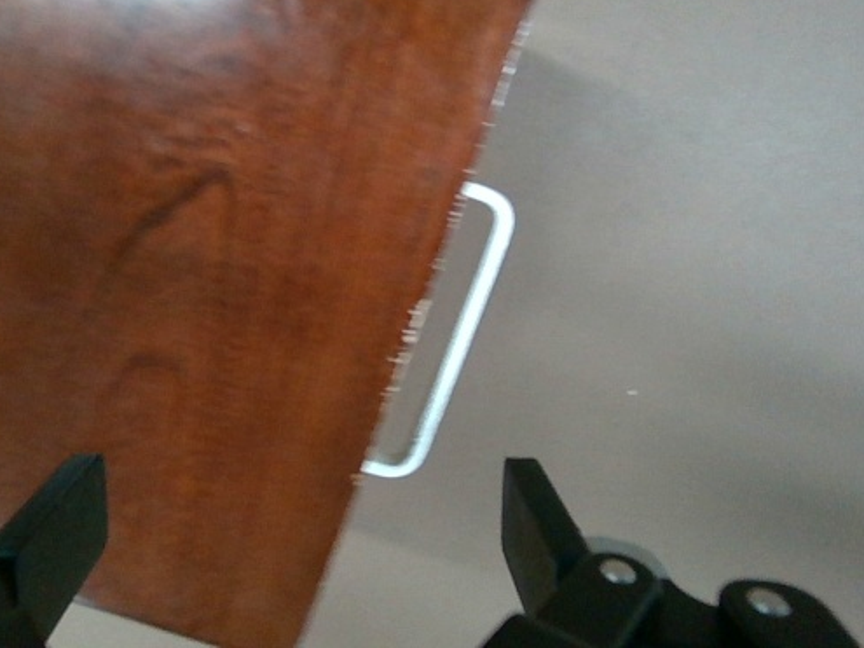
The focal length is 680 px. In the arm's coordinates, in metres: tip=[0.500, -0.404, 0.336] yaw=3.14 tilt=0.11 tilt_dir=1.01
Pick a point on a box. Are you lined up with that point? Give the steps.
Box: at (149, 248)
Spot straight below the gripper: (339, 325)
Error right in the image ≈ -0.082 m
Error up in the image ≈ 0.035 m
Image right, in the arm's axes = (cos(yaw), sin(yaw)) = (cos(3.14), sin(3.14)) = (-1.000, 0.002)
Image up, in the arm's axes = (-sin(yaw), cos(yaw)) = (-0.002, -1.000)
Move = error right · image right + error up · image up = -0.082 · (-1.000, 0.002) + 0.035 · (-0.002, -1.000) = (0.082, -0.035) m
Target = tip + move = (0.500, -0.404) + (0.082, -0.035) = (0.582, -0.439) m
Distance to move = √(0.082² + (-0.035)²) = 0.089 m
Lined up (within 0.02 m)? 0.089 ≥ 0.02, so no
